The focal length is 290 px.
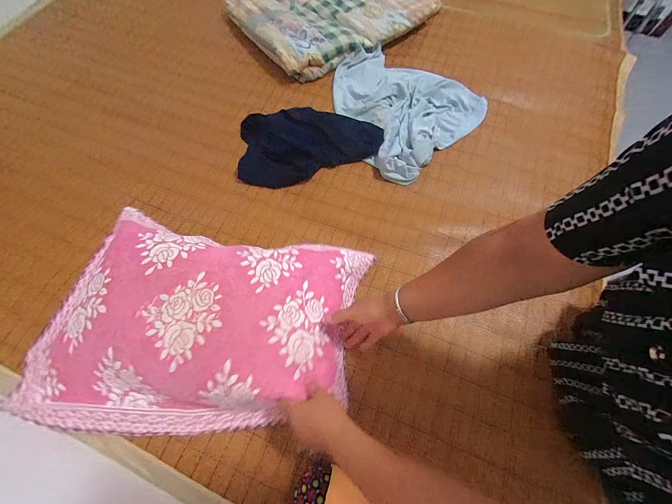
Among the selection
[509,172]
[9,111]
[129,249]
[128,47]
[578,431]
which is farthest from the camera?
[128,47]

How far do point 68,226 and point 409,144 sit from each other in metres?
0.837

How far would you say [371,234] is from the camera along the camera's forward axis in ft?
2.173

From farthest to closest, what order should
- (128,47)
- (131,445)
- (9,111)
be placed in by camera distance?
(128,47), (9,111), (131,445)

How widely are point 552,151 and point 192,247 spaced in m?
0.909

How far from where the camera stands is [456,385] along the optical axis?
525mm

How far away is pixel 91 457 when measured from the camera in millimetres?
489

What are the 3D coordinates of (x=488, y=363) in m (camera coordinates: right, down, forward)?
(0.290, 0.212, 0.543)

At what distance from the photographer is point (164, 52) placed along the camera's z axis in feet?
3.225

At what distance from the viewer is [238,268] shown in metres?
0.553

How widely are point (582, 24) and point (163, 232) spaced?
137.3cm

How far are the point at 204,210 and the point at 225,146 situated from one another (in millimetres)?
204

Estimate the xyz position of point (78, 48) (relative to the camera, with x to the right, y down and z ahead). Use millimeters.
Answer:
(-849, -673, 943)

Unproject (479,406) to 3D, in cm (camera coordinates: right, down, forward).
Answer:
(25.5, 27.5, 50.7)

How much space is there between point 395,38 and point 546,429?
106.6 cm

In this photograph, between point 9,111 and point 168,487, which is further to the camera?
point 9,111

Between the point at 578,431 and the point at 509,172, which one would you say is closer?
the point at 578,431

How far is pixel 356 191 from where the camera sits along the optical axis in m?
0.724

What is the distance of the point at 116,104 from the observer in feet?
2.874

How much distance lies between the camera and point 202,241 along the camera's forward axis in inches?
24.47

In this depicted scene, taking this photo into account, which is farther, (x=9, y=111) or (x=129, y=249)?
(x=9, y=111)

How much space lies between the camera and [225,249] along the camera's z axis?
0.585 m

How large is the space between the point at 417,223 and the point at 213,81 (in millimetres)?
755
